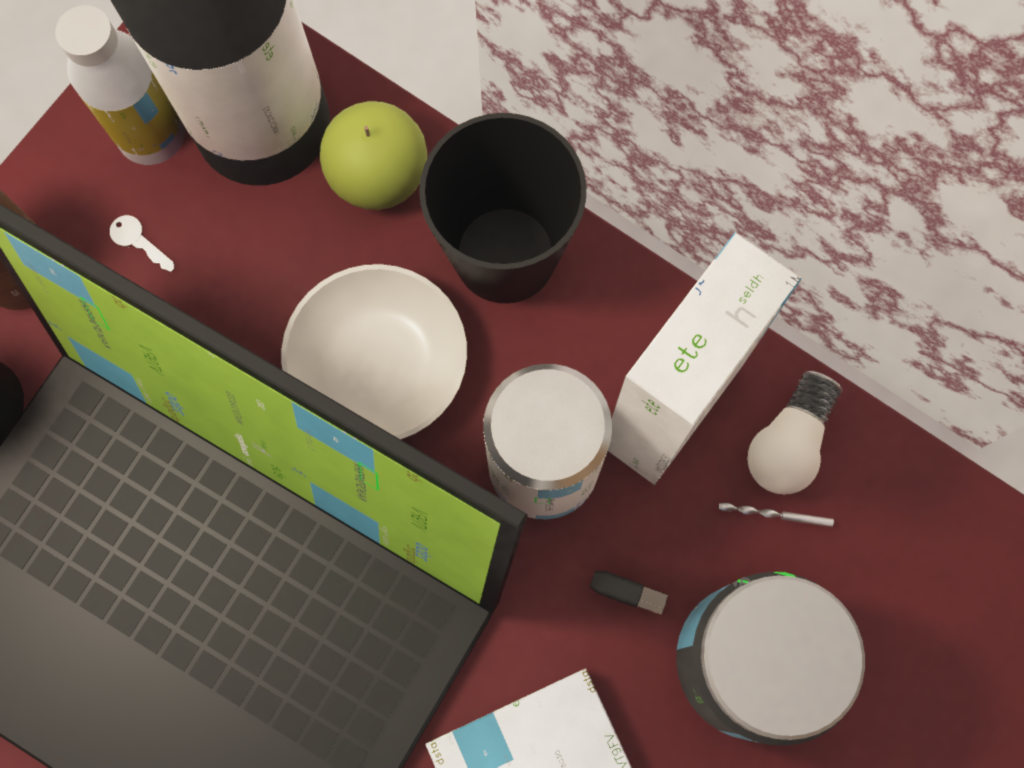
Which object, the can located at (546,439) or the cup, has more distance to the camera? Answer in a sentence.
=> Between the can located at (546,439) and the cup, the greater distance from the camera belongs to the cup.
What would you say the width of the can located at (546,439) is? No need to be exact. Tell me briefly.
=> The can located at (546,439) has a width of 6 cm.
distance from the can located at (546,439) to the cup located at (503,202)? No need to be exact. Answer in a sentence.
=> The straight-line distance between the can located at (546,439) and the cup located at (503,202) is 21 cm.
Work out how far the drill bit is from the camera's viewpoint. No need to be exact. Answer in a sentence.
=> From the lens, the drill bit is about 75 cm away.
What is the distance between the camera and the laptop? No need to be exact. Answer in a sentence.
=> The distance from the camera to the laptop is 74 cm.
